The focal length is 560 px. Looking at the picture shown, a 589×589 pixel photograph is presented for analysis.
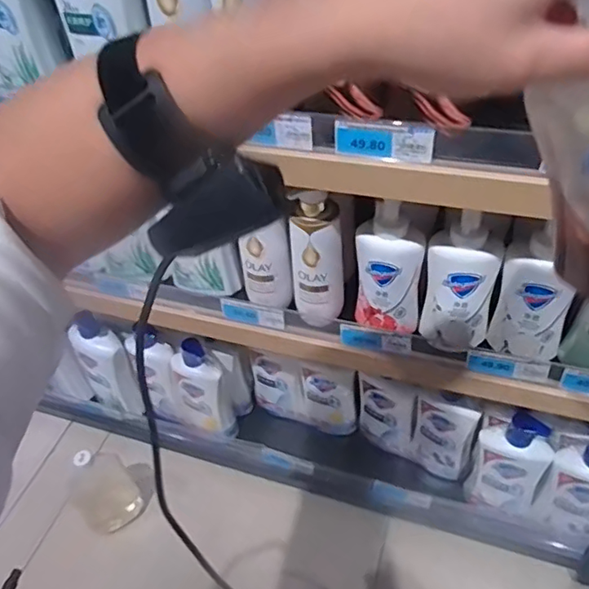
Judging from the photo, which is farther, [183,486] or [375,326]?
[183,486]

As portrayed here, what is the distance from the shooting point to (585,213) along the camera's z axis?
0.316 m

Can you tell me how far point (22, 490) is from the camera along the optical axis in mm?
1223

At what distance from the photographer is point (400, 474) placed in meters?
1.081

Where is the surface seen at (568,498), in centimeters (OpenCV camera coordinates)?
(41.3, 30.7, 84.8)

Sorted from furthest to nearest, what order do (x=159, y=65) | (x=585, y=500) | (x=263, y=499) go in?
1. (x=263, y=499)
2. (x=585, y=500)
3. (x=159, y=65)

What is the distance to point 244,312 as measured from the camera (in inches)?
32.91

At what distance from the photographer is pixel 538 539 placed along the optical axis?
0.938 metres

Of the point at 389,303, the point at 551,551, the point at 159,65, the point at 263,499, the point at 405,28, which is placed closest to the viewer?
the point at 405,28

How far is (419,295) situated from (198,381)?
18.00 inches

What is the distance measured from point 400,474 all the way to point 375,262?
538mm

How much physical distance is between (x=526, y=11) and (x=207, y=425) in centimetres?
100.7

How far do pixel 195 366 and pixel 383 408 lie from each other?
1.111 feet

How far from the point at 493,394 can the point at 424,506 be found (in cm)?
31.3

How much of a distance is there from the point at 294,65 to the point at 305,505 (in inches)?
39.19

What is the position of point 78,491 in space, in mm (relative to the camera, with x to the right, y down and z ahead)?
(-447, 408, 1170)

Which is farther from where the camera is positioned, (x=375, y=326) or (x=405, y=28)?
(x=375, y=326)

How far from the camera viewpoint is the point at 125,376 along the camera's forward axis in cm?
111.8

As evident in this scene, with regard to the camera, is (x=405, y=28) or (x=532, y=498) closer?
(x=405, y=28)

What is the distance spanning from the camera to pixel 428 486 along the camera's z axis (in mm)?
1042

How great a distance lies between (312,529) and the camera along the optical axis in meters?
1.058

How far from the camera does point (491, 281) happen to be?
2.256 feet

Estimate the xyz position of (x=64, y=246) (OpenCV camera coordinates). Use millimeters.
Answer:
(-129, -27, 313)
